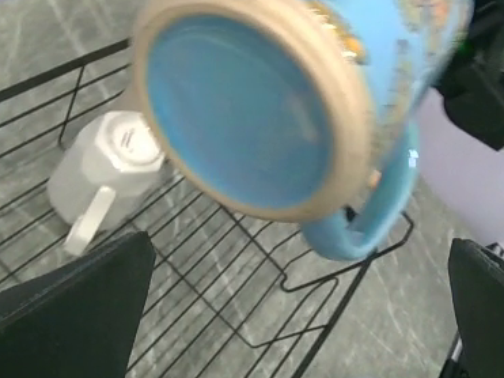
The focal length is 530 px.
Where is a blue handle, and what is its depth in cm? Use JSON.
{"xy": [336, 238], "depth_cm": 19.7}
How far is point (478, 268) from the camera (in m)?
0.123
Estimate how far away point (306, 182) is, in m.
0.159
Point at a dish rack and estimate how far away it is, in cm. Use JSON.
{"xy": [242, 310], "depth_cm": 59.5}
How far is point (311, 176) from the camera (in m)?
0.156
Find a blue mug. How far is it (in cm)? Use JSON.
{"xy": [287, 52], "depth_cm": 13.2}
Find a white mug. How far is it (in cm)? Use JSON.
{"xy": [109, 170], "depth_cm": 43.4}
